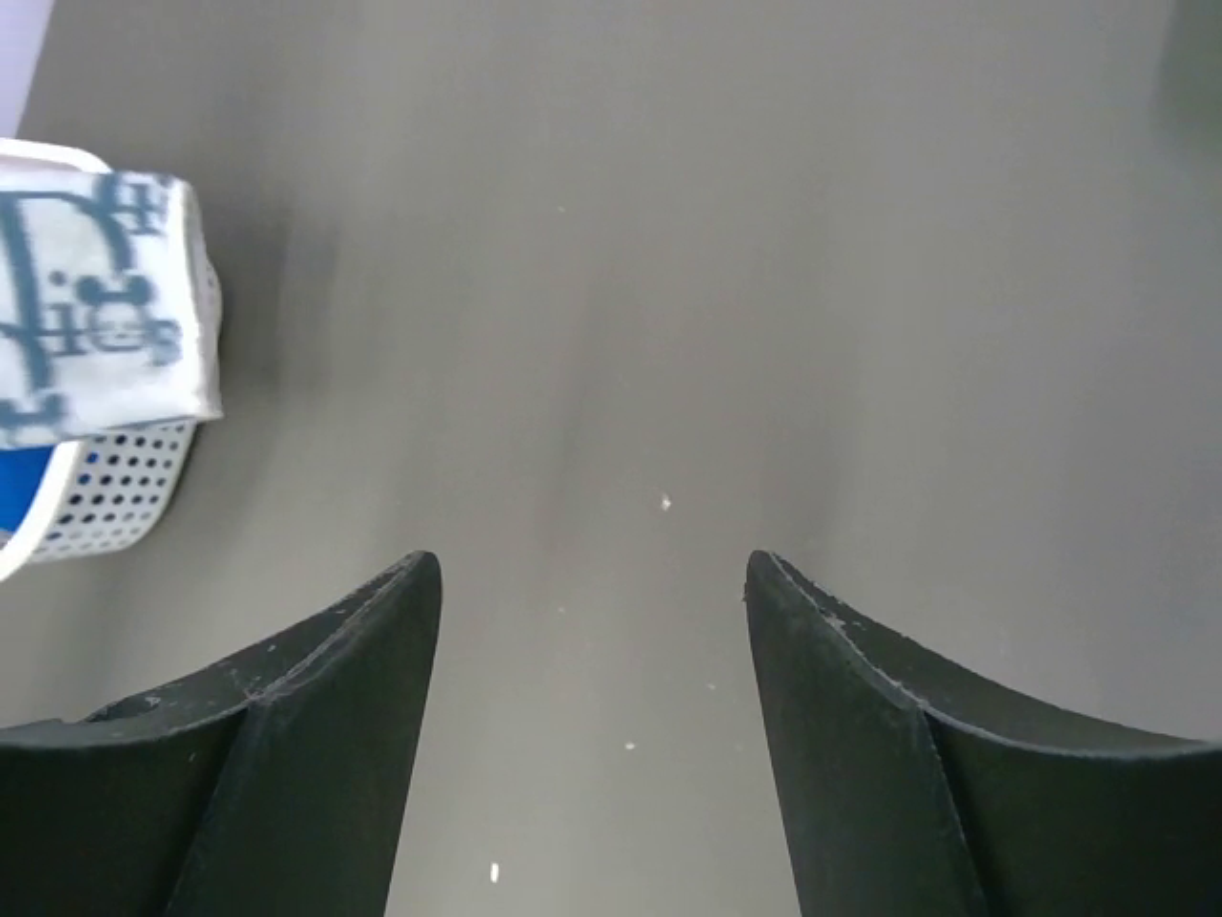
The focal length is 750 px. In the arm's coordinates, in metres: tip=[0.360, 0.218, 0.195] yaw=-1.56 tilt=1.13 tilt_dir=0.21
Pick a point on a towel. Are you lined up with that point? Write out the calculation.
Towel: at (107, 285)
Spot straight below the gripper: (762, 598)
Error right in the picture ~ -0.262 m
Error up in the picture ~ 0.135 m
Picture right, in the arm's axes = (cos(yaw), sin(yaw)) = (cos(-1.56), sin(-1.56)) = (0.011, -1.000)
Picture up, in the arm's axes = (-sin(yaw), cos(yaw)) = (1.000, 0.011)
Move = error right * picture right + error up * picture up = -0.262 * (0.011, -1.000) + 0.135 * (1.000, 0.011) = (0.132, 0.263) m
Target = tip + move = (0.360, 0.218) + (0.132, 0.263) = (0.492, 0.481) m
Length of the move = sqrt(0.132**2 + 0.263**2) = 0.294 m
Lined up (within 0.02 m)? 0.294 >= 0.02, so no
